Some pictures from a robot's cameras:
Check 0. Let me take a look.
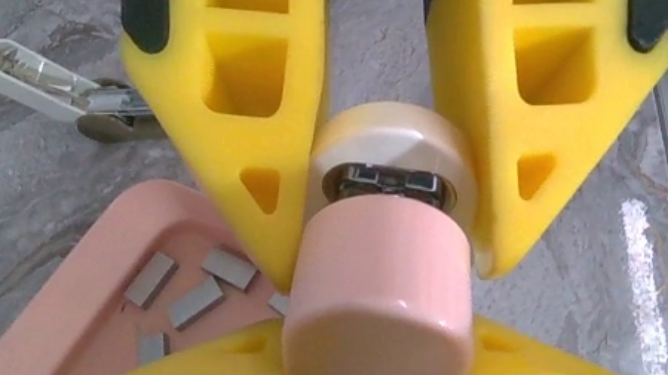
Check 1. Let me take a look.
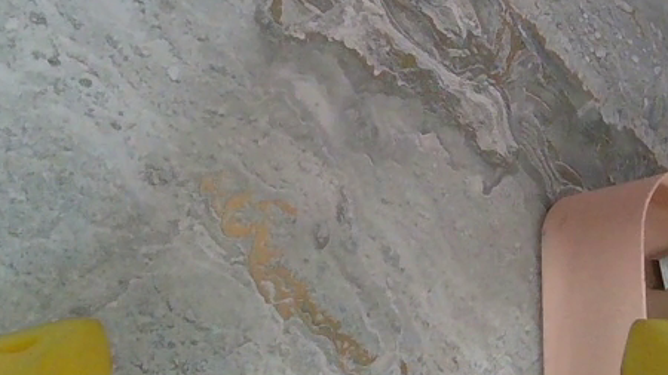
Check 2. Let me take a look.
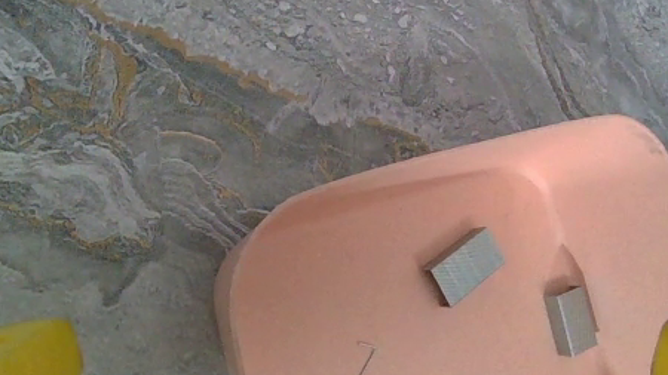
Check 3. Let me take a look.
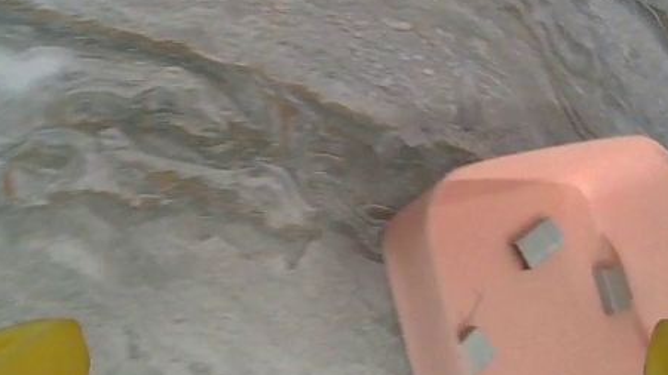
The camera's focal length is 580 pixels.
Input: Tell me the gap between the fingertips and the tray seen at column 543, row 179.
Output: Approximately 0.187m.
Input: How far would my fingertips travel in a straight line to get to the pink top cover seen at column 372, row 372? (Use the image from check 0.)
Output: 0.030m away.
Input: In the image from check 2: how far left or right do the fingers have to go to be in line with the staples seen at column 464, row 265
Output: My estimate is 0.029m right.
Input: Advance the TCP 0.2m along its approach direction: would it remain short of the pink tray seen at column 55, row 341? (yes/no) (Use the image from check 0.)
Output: no
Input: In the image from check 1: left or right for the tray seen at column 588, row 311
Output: Should be right.
